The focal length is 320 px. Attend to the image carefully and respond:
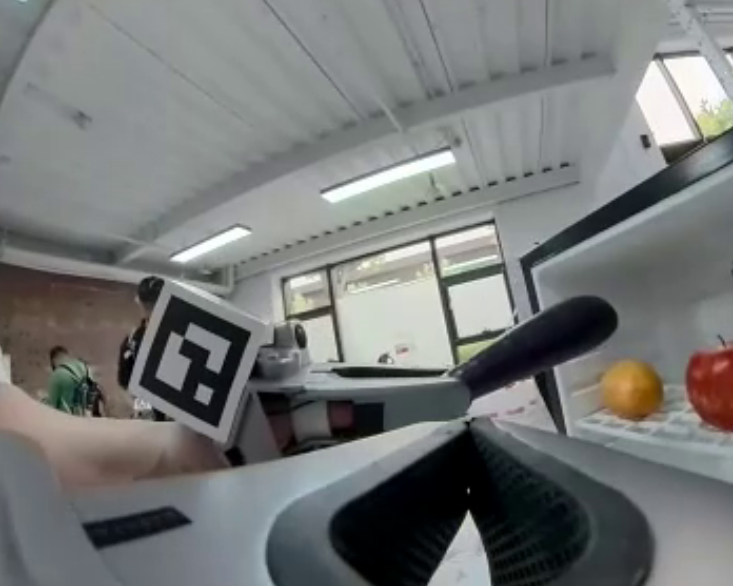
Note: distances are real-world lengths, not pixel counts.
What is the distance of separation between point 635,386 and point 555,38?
2.32 m

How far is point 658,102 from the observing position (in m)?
2.66

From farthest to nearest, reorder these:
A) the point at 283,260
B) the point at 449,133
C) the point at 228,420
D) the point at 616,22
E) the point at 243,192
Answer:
the point at 283,260, the point at 243,192, the point at 449,133, the point at 616,22, the point at 228,420

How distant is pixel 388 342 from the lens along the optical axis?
13.593 feet

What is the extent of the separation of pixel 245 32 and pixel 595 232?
2.06 m

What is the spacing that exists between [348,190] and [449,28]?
1.49 metres

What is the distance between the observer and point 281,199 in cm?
339.0

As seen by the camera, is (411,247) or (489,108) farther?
(411,247)

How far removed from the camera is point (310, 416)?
18.5cm

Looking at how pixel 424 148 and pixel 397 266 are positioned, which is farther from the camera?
pixel 397 266

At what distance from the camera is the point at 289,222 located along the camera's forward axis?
4002 millimetres

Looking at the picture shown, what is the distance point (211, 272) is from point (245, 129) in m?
3.19

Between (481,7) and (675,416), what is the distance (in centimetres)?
206.9

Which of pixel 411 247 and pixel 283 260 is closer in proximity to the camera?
pixel 411 247

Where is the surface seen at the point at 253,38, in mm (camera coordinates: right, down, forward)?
(-728, -1370, 1538)

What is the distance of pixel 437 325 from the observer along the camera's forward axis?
3850 mm

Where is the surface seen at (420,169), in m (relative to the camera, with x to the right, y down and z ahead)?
(0.391, -0.978, 2.409)

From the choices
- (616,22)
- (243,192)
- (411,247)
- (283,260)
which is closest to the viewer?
(616,22)

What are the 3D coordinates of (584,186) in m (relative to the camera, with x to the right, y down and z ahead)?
(2.513, -1.265, 3.025)

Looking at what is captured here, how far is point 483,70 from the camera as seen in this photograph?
1.80m

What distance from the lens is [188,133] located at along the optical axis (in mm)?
2275

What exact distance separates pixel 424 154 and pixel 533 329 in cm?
235.2

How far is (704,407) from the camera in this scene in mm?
155
